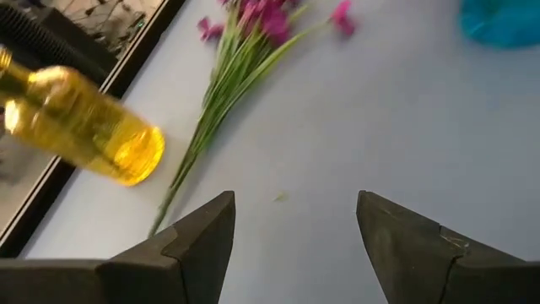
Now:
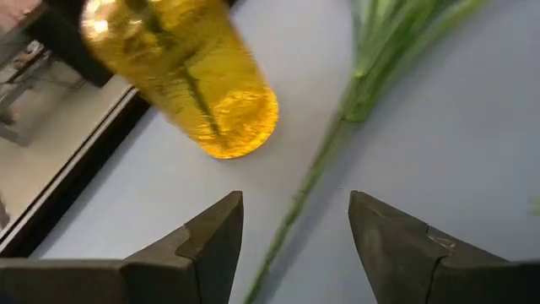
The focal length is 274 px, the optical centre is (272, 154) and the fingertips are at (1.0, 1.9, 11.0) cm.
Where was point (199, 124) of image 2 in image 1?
[105, 167]
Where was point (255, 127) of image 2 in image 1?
[146, 160]
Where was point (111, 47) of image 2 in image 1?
[25, 133]
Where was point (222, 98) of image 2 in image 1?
[119, 147]
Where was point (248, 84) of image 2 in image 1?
[134, 134]
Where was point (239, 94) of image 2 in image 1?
[130, 142]
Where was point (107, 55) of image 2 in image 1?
[24, 139]
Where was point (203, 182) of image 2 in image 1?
[120, 205]
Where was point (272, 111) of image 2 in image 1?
[157, 148]
